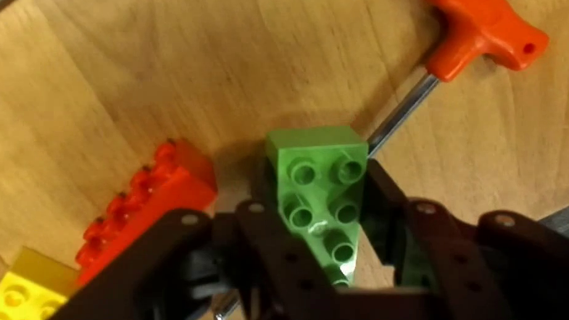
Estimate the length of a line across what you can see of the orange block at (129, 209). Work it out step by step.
True size ≈ 6.2 cm
Edges: (84, 238), (209, 160)
Size in pixels = √((209 − 84)² + (238 − 160)²) = 147 px
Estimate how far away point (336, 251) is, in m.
0.17
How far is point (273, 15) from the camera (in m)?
0.18
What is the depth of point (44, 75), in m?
0.18
